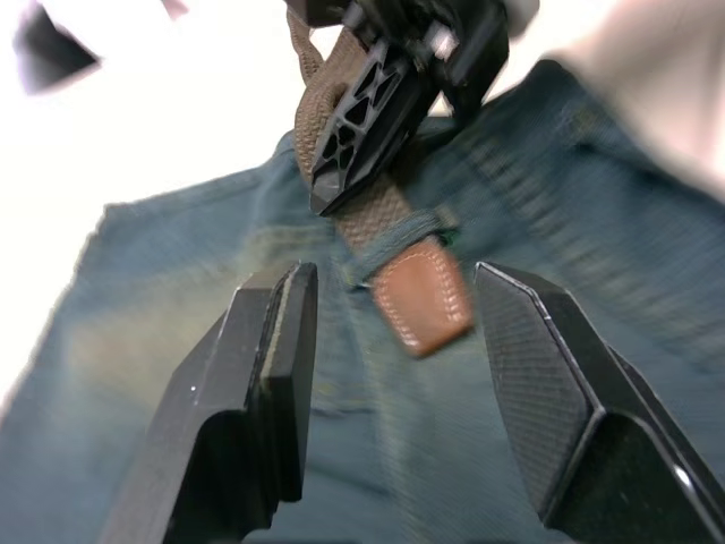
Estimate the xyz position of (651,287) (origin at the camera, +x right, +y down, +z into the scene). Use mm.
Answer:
(100, 5, 147)

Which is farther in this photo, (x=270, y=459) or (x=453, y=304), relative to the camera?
(x=453, y=304)

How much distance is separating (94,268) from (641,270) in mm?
301

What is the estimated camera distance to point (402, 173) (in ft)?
0.664

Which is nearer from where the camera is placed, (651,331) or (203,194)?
(651,331)

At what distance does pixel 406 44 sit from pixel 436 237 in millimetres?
72

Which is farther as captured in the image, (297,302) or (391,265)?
(391,265)

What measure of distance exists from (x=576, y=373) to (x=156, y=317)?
221 mm

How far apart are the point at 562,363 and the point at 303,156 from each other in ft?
0.517

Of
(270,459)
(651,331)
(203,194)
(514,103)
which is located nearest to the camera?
(270,459)

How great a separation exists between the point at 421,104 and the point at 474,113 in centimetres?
2.7

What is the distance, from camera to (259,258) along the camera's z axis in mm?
219

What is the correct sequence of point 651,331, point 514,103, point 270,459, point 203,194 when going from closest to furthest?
point 270,459 < point 651,331 < point 514,103 < point 203,194

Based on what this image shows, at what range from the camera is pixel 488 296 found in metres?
0.094

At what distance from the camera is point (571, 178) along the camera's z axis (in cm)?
17.7

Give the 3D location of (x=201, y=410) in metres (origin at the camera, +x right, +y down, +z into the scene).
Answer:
(-0.020, 0.018, 0.057)

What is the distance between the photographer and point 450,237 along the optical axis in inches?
7.14

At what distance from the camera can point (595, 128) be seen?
177 millimetres

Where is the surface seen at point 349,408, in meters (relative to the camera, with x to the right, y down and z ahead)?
(-0.003, 0.050, 0.165)

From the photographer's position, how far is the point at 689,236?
15.0cm

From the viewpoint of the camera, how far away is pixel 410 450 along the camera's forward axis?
0.144 meters

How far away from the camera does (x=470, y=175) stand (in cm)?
19.4

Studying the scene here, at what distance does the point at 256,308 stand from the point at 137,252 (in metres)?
0.240
